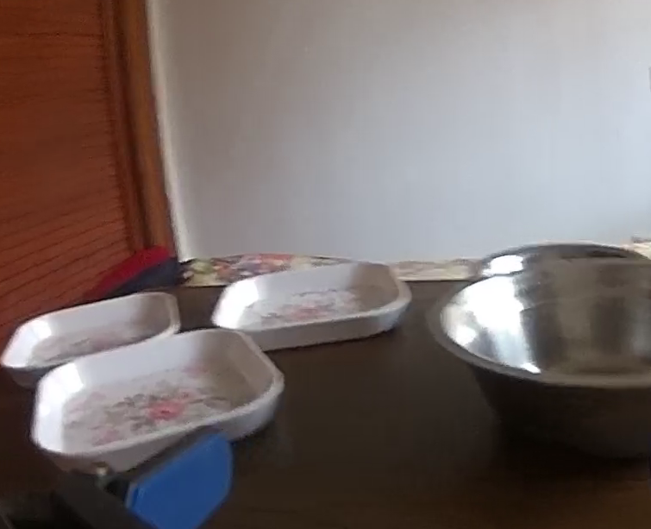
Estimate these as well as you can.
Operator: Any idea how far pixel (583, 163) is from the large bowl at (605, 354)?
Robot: ~74.7 inches
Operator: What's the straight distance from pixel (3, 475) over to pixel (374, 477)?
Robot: About 7.8 inches.
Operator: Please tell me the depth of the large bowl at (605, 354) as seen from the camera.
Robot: I'd say 13.1 inches.
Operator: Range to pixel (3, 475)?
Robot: I'd say 11.6 inches.
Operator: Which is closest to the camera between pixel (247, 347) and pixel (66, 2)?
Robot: Pixel (247, 347) is closer to the camera.
